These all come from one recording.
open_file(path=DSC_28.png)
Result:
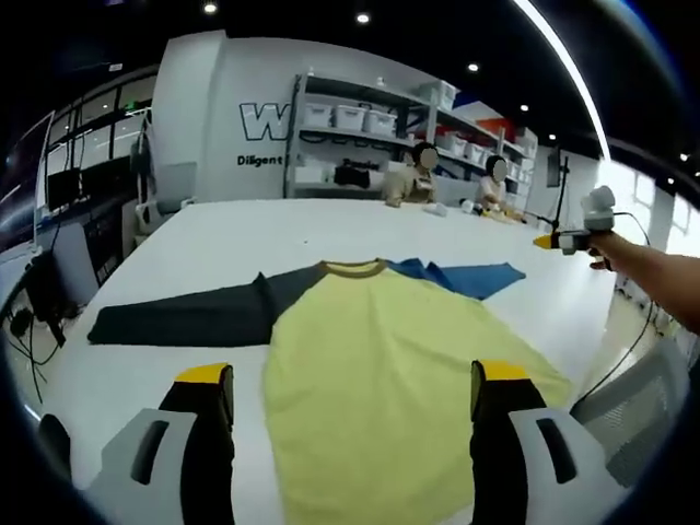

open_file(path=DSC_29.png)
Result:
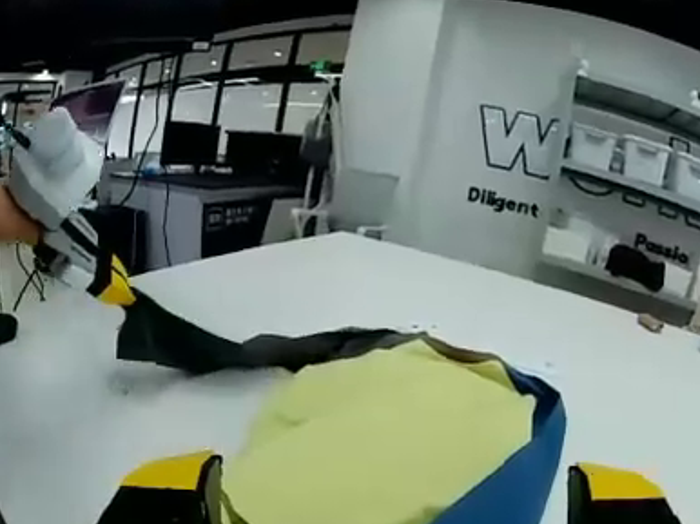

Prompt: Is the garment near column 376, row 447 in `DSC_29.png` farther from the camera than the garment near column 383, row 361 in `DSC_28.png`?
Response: Yes.

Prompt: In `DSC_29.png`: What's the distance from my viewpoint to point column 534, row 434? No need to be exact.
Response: ~33 cm.

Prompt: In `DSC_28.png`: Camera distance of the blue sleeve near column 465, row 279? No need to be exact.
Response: ~46 cm.

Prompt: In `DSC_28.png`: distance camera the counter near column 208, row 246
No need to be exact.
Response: ~48 cm.

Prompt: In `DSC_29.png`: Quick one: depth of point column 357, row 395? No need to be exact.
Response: ~38 cm.

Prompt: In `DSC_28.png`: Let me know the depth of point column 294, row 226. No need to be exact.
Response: ~67 cm.

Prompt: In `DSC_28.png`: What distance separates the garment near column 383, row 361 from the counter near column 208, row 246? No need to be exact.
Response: ~47 cm.

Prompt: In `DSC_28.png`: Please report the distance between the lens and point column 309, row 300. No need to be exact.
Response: ~33 cm.

